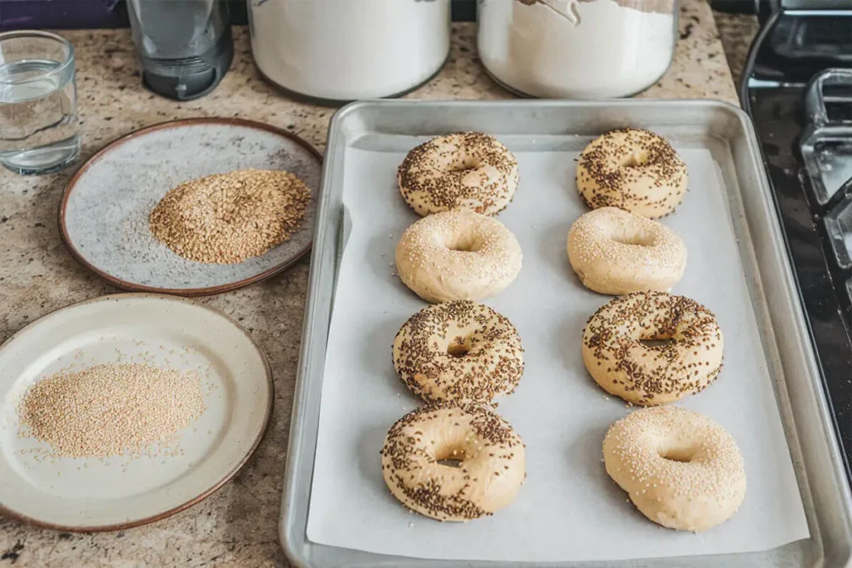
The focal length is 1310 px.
Prompt: Let me know the depth of the gray speckled plate near column 158, row 170. Answer in centimeters.
Response: 100.1

Prompt: Find the depth of the baking sheet. Answer in centimeters.
Response: 86.0

Prompt: Estimate how far from the lens the sesame seed bagel near column 676, row 467 is. Answer in centimeters.
Response: 79.7

Prompt: Does the sesame seed pile near column 110, row 409 fall at a range of less than 53 centimetres from the camera? Answer yes or no.
Response: No

Prompt: How far back from the lens is the spot at column 759, row 271 in centimeters?
Response: 92.7

Prompt: distance from camera to the spot at column 349, row 59 in centimeters?
Response: 99.7

Prompt: Distance of the spot at column 190, row 122 from the lens in centimeters?
Response: 103.3

Prompt: The sesame seed pile near column 110, row 409 is how far from the baking sheet near column 542, row 393 in centimeters?
Response: 27.9

